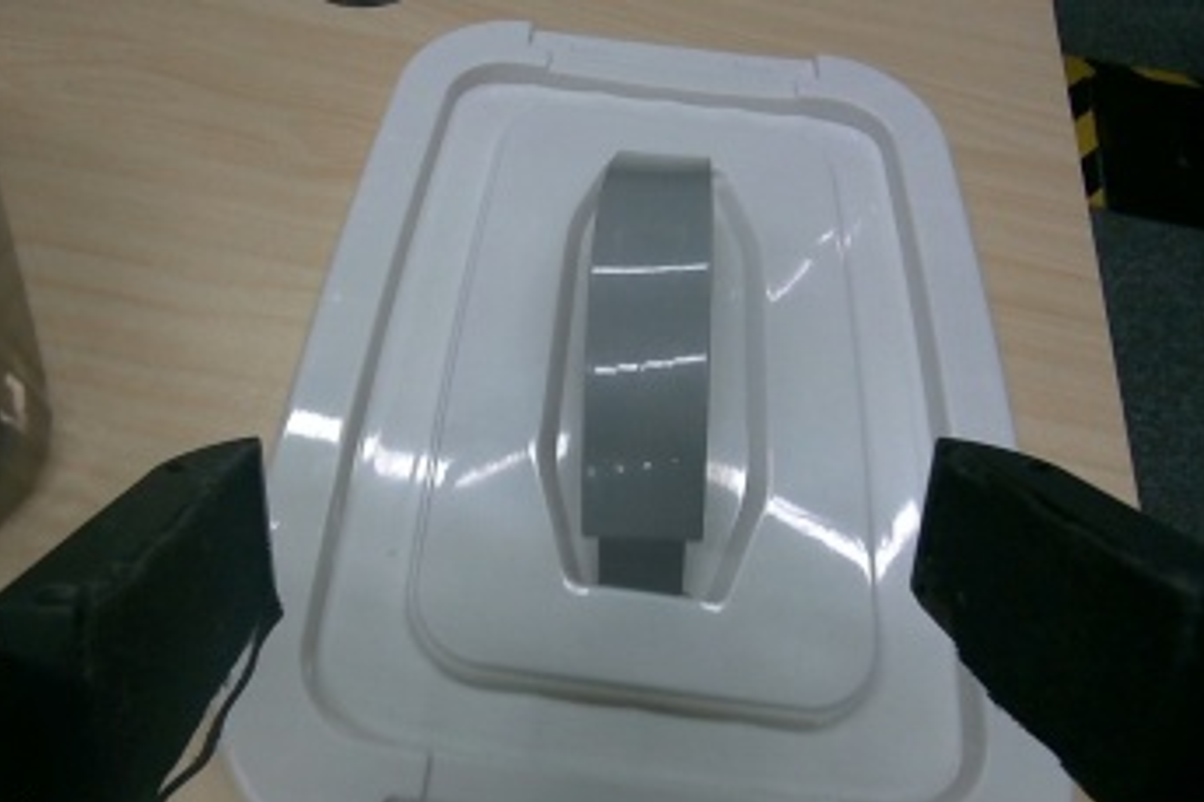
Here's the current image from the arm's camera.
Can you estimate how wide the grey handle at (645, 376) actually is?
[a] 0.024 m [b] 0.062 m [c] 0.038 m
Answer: [a] 0.024 m
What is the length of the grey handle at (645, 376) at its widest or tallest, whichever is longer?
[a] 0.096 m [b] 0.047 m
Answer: [a] 0.096 m
